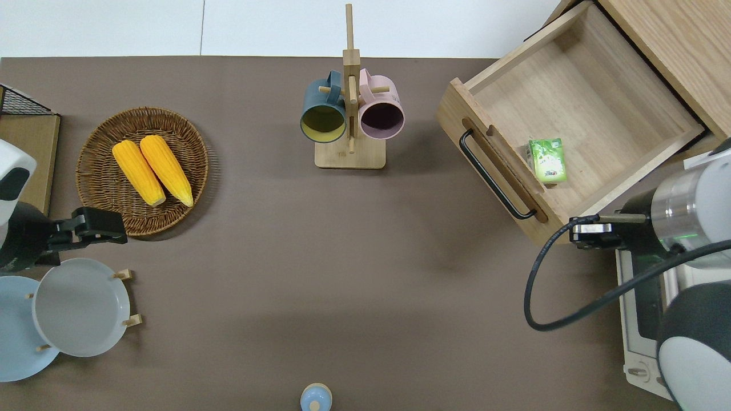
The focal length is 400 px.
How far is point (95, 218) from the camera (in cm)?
43.6
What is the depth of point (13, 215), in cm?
37.1
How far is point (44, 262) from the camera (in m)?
0.494
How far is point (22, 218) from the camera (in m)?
0.380
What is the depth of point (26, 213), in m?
0.387
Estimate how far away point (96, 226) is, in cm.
43.4
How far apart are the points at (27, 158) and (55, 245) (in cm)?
12.5
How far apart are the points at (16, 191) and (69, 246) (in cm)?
11.0
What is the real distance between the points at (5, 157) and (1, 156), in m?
0.003
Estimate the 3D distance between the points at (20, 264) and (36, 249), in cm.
1.8
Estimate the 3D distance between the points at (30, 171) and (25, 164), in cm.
1.0
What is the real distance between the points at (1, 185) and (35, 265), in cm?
19.3
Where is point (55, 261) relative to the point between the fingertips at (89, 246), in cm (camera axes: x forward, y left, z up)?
-0.8, 3.8, -1.8
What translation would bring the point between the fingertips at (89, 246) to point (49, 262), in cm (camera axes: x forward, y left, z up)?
-1.7, 3.8, -1.8
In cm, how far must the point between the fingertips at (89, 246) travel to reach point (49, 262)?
4.6
